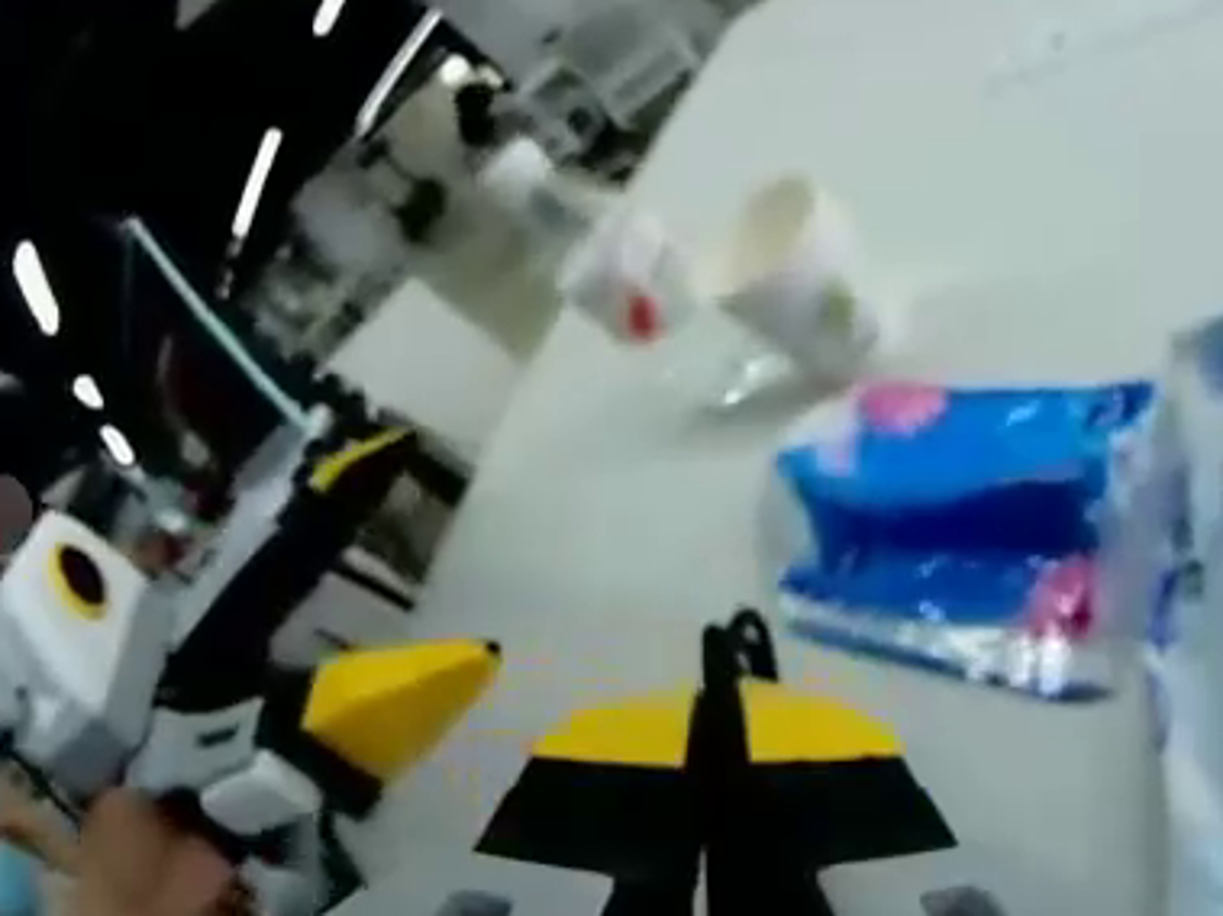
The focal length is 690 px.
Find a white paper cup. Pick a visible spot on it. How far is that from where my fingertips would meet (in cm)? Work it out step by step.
Where the fingertips would meet: pixel (765, 668), depth ≈ 12.8 cm
White paper cup: pixel (785, 275), depth ≈ 26.8 cm
Ahead = object depth - fingertip depth = 26.8 - 12.8 = 14.0 cm
Right of the fingertips ≈ 1.9 cm
Down from the fingertips ≈ -10.0 cm
Distance = √(ahead² + right² + down²) = √(14.0² + 1.9² + (-10.0)²) = 17.3 cm
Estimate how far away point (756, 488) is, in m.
0.321
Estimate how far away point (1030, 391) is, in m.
0.237
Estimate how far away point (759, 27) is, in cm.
87.9
